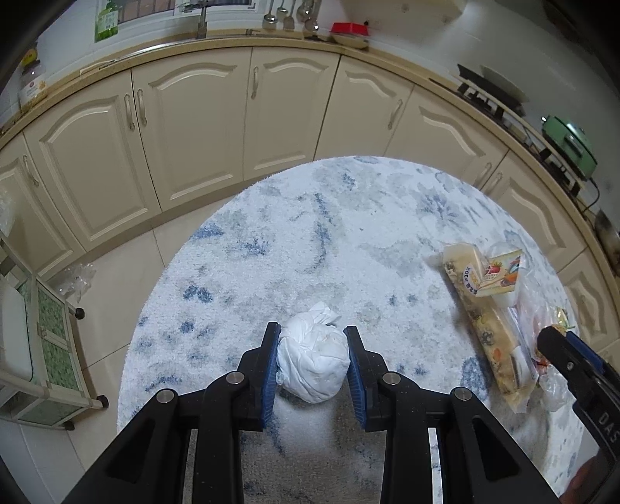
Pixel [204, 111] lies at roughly 69.2 centimeters from the camera.
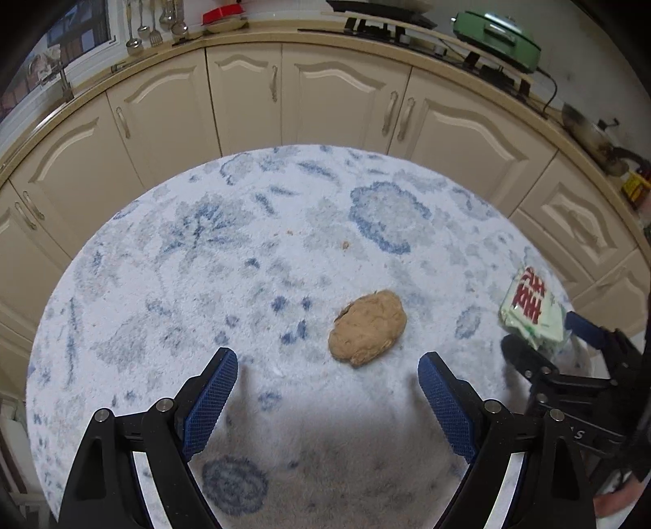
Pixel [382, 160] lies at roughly 23.3 centimeters from the camera.
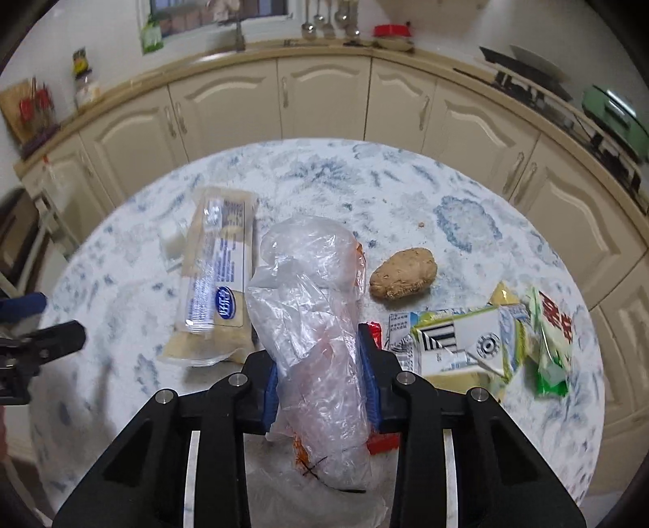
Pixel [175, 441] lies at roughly 4.9 centimeters from the camera.
